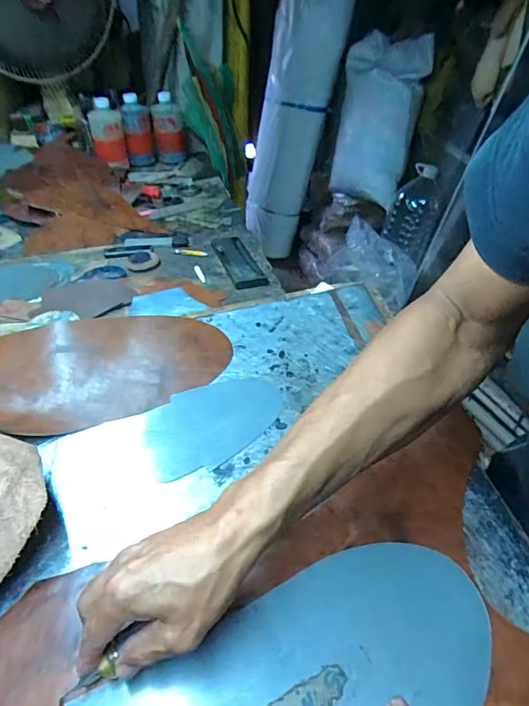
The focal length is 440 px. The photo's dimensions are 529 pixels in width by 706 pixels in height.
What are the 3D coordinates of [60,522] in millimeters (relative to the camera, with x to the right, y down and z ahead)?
(-187, 155, 405)

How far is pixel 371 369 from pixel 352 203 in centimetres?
180.8

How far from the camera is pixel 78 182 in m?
0.922

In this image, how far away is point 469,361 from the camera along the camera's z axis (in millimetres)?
332

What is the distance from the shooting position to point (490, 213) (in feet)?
0.912

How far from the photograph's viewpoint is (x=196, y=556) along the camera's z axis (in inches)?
11.06

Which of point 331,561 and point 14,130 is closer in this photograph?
point 331,561

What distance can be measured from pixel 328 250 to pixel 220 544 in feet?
6.455

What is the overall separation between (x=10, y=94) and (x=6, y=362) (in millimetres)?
901

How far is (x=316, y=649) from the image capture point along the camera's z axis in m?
0.332

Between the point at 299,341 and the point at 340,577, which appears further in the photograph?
the point at 299,341

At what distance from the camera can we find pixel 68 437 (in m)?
0.468

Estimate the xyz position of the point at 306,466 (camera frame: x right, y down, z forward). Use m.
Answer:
(0.029, 0.077, 0.302)

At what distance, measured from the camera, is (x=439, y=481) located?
428mm

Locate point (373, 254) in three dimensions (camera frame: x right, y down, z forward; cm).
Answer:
(44.7, -40.3, 182.1)

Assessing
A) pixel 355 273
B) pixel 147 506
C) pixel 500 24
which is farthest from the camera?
pixel 355 273

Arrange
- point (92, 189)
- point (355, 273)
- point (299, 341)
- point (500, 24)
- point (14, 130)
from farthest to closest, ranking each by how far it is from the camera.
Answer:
point (355, 273)
point (500, 24)
point (14, 130)
point (92, 189)
point (299, 341)

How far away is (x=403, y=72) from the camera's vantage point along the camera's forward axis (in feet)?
5.841

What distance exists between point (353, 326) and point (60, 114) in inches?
40.51

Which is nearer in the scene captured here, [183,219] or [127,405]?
[127,405]

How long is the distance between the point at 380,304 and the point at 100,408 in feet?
1.290

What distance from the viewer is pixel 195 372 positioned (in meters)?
0.532

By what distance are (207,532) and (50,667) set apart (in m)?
0.165
